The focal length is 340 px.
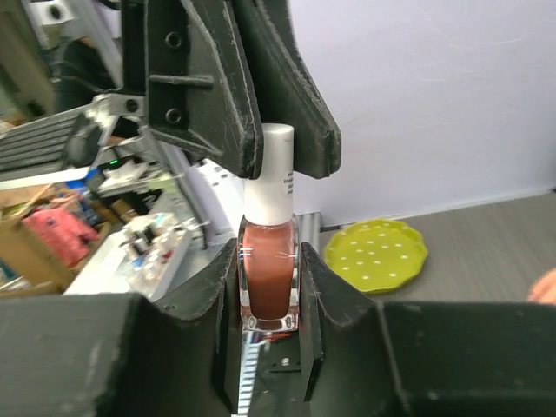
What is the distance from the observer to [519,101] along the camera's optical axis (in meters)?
0.64

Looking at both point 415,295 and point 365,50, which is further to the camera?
point 365,50

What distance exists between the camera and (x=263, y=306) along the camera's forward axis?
110mm

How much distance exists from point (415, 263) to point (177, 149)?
1.836 ft

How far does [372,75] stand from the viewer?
645 millimetres

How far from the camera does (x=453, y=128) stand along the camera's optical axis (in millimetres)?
687

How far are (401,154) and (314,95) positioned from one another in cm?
68.2

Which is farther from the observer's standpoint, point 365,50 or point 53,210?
point 53,210

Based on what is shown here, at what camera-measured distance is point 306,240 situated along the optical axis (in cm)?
78.5

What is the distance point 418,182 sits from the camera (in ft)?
2.52

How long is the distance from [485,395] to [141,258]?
894 millimetres

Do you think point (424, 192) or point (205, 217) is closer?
point (424, 192)

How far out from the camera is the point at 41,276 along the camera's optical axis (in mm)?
2311

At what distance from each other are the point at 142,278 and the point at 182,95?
0.69 meters

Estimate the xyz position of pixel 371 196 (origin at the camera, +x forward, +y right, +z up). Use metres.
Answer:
(0.804, 0.217, 0.027)

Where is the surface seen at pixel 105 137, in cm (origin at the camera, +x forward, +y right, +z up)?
(63.5, -32.7, 13.2)

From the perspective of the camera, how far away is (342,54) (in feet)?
2.07

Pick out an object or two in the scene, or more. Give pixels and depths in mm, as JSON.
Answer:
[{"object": "polish bottle", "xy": [269, 282], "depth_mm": 106}]
